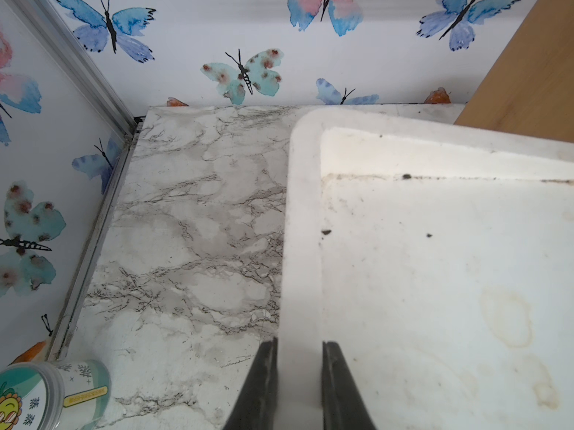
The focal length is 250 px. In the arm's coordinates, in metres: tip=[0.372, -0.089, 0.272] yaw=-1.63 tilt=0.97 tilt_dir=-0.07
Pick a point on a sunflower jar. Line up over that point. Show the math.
Sunflower jar: at (38, 395)
Spot straight below the gripper: (295, 352)
Error right in the image ≈ -0.242 m
Error up in the image ≈ -0.031 m
Image right, in the arm's axes = (cos(yaw), sin(yaw)) = (cos(-1.63), sin(-1.63)) = (-0.059, -0.998)
Image up, in the arm's axes = (-sin(yaw), cos(yaw)) = (0.998, -0.059)
Move = error right × image right + error up × image up = -0.242 × (-0.059, -0.998) + (-0.031) × (0.998, -0.059) = (-0.017, 0.243) m
Goal = tip + move = (0.372, -0.089) + (-0.017, 0.243) = (0.355, 0.154) m
Length of the move = √((-0.017)² + 0.243²) = 0.244 m
Lined up already (within 0.02 m)? 0.244 ≥ 0.02, so no
